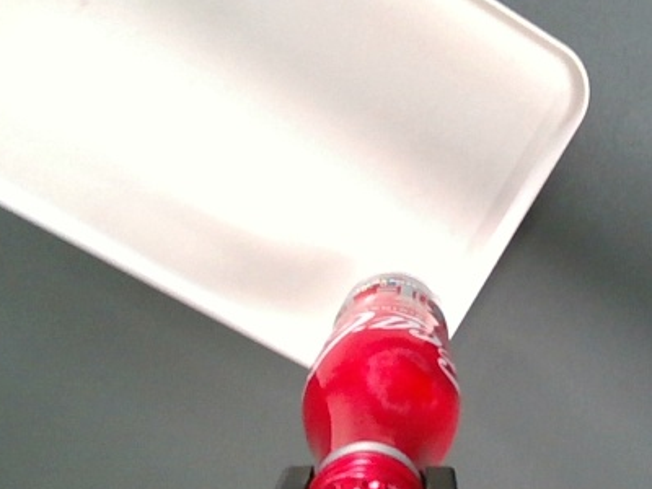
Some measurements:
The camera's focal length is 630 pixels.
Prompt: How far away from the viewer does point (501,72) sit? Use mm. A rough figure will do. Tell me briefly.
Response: Close to 395 mm.

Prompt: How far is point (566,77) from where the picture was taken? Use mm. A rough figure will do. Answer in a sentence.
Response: Its depth is about 392 mm.

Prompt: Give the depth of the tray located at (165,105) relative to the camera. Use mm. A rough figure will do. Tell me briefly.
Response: 408 mm or so.

